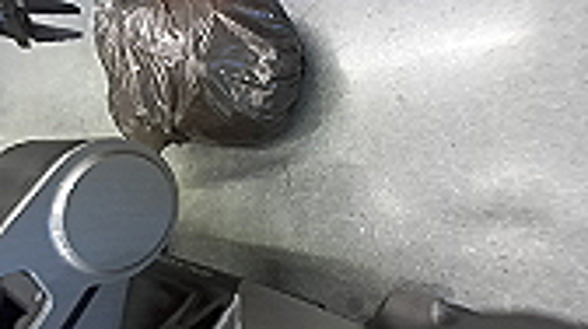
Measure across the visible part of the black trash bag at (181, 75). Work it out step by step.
Actual size ≈ 28.7 cm
Edge pixels: (110, 75), (299, 75)
Size in pixels = 299 - 110 = 189 px
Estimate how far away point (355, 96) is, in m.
0.481
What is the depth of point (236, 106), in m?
0.440
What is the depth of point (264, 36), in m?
0.420
